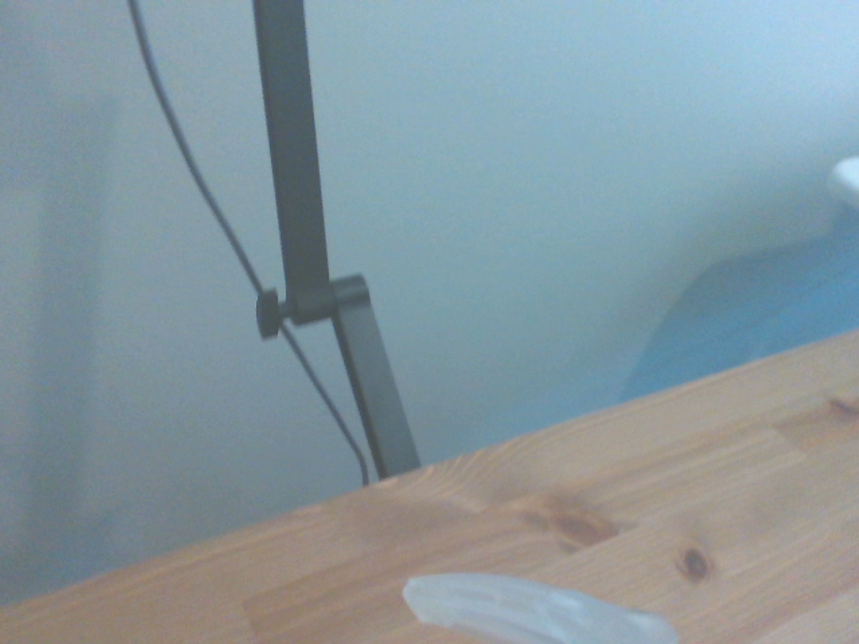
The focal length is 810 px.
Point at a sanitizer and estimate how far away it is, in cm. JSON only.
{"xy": [537, 616], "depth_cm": 38.8}
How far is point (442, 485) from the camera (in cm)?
44.7
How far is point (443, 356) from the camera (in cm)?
85.5
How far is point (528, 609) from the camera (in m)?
0.39
